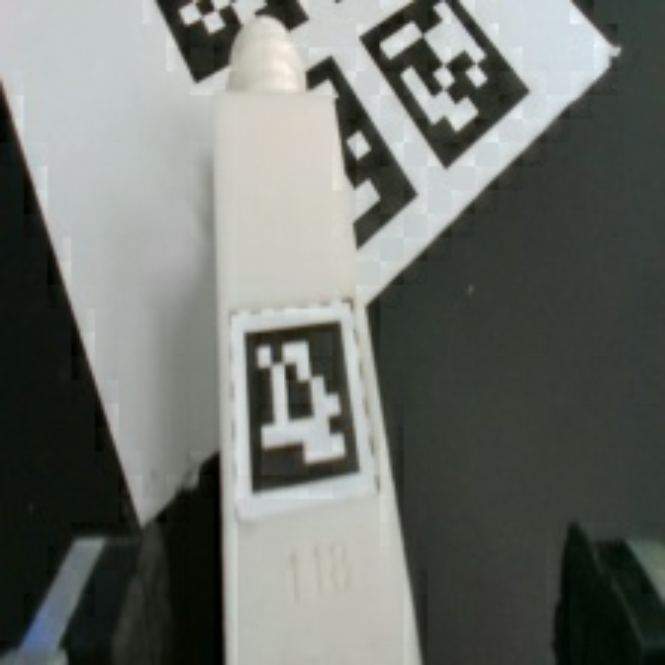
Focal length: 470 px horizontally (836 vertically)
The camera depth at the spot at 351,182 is fifteen centimetres.
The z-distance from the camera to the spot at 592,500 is twelve centimetres.
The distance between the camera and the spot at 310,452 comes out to eight centimetres.
